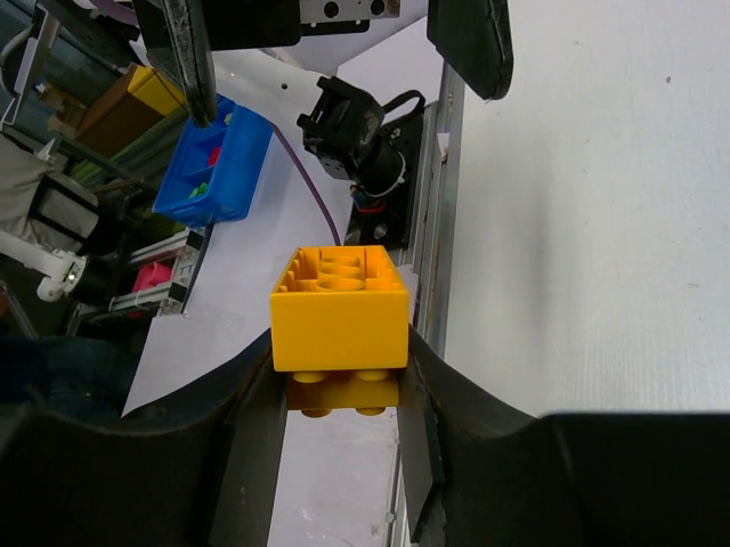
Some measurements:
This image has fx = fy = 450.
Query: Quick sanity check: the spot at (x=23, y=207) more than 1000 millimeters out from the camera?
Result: Yes
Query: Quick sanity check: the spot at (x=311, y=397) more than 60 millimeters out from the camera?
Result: Yes
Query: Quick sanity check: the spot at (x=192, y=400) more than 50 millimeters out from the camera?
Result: Yes
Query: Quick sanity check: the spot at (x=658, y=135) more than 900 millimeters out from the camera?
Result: No
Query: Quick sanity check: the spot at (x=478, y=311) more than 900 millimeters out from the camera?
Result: No
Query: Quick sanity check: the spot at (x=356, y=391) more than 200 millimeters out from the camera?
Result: No
